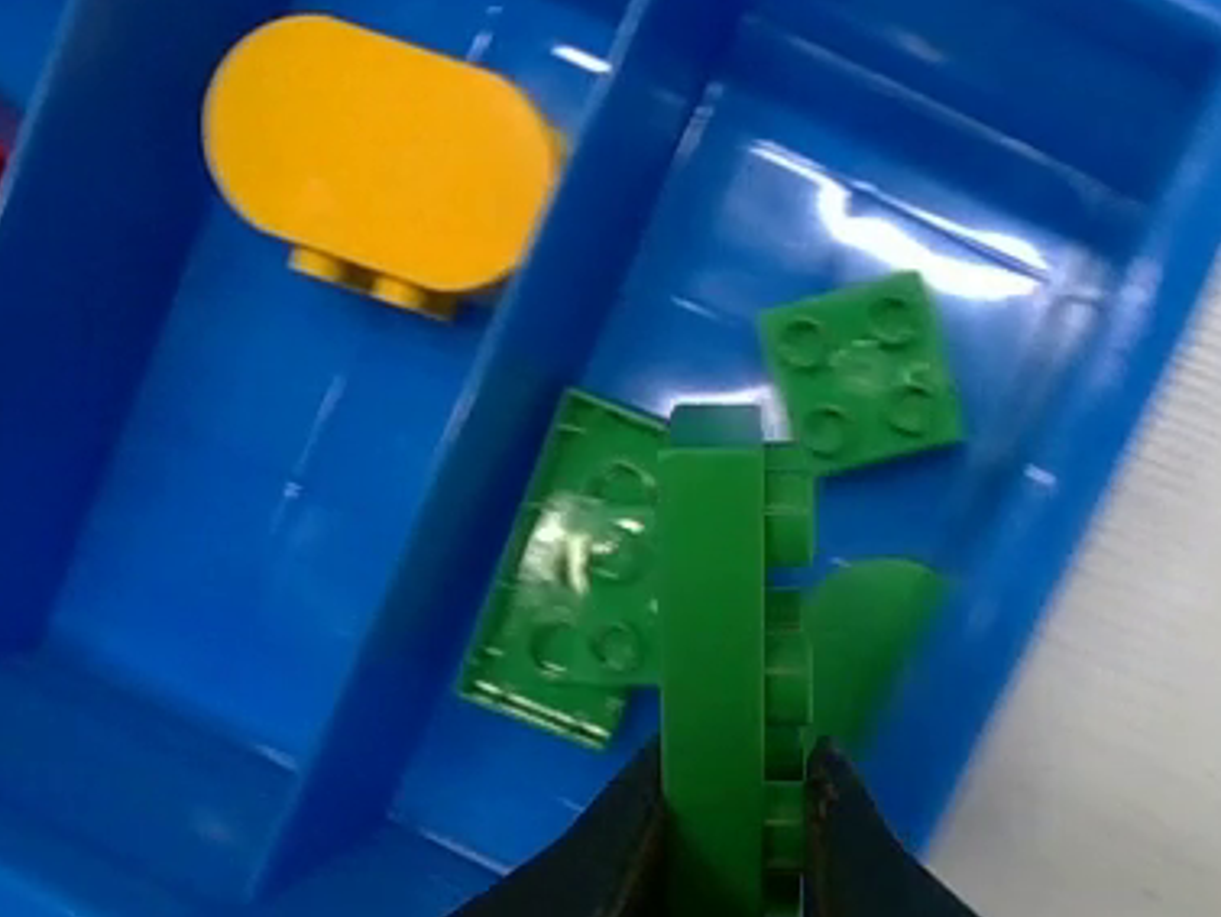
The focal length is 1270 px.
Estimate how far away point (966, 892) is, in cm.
26.4
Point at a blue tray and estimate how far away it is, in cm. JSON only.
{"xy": [111, 646], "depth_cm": 26.4}
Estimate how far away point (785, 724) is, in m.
0.120
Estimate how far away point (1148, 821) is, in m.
0.260
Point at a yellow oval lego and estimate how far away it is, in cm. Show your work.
Location: (387, 153)
Edge pixels: (331, 281), (413, 45)
Apparent span = sqrt((413 - 331)**2 + (281 - 45)**2) = 250 px
Real span ~ 4.3 cm
Distance from the camera = focal length * real span / apparent span = 1270 * 4.3 / 250 = 21.8 cm
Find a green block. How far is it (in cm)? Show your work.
Location: (859, 371)
Edge pixels: (840, 292), (884, 458)
Apparent span = sqrt((884 - 840)**2 + (458 - 292)**2) = 172 px
Real span ~ 3.1 cm
Distance from the camera = focal length * real span / apparent span = 1270 * 3.1 / 172 = 22.9 cm
